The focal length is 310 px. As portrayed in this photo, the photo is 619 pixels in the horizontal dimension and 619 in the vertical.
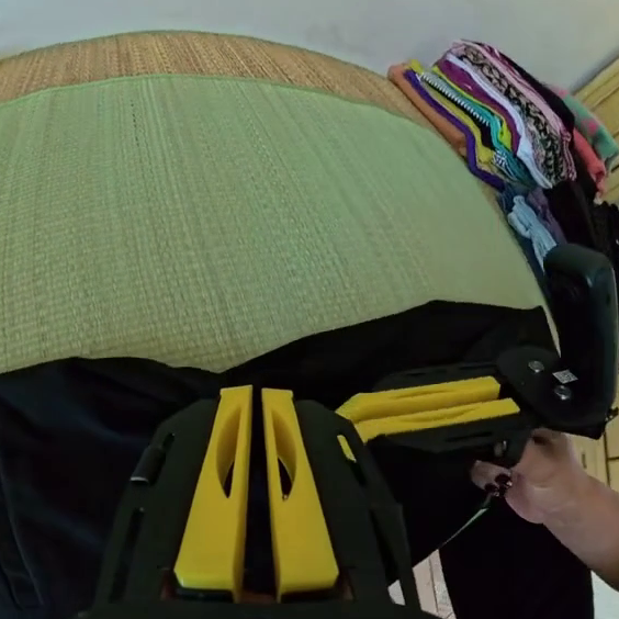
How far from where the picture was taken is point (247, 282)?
0.286 metres

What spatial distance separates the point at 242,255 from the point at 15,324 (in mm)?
212

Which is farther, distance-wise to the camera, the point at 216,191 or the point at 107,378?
the point at 216,191

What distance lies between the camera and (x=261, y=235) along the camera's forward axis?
320mm

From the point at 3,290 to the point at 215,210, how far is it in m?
0.216

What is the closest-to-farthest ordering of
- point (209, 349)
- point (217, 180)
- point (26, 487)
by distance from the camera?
point (26, 487) → point (209, 349) → point (217, 180)

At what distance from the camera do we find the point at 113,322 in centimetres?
21.8

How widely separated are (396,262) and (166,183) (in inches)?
10.98

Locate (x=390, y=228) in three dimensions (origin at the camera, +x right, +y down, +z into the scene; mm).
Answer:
(109, -112, 420)

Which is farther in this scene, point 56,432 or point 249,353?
point 249,353

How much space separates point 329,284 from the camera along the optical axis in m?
0.326

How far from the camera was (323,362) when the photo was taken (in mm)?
271

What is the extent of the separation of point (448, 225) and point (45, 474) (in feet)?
1.988

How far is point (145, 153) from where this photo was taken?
12.44 inches

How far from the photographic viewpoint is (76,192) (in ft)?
0.851

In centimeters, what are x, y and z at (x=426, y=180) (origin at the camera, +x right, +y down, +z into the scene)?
(21.6, -24.6, 55.2)

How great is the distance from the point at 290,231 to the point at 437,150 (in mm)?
546

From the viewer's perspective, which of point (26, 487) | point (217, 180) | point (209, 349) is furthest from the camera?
point (217, 180)

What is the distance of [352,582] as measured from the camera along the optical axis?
0.048 meters

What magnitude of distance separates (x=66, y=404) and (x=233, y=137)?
37.0 centimetres

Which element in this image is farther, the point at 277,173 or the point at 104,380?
the point at 277,173

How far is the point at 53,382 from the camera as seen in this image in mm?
168

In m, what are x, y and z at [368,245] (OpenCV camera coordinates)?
(0.071, -0.079, 0.382)
